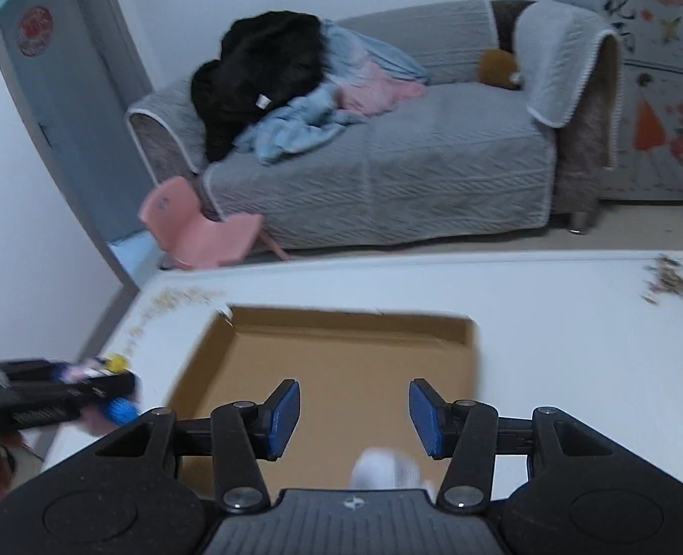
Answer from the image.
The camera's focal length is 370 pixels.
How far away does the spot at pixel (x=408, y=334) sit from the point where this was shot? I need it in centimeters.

38.6

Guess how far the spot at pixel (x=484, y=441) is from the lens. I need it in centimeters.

7.4

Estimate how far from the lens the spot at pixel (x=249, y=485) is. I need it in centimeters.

5.8

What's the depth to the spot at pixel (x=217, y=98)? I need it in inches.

42.0

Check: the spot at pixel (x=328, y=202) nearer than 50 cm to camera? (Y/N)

N

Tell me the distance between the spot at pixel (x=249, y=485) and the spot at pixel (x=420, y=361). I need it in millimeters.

335

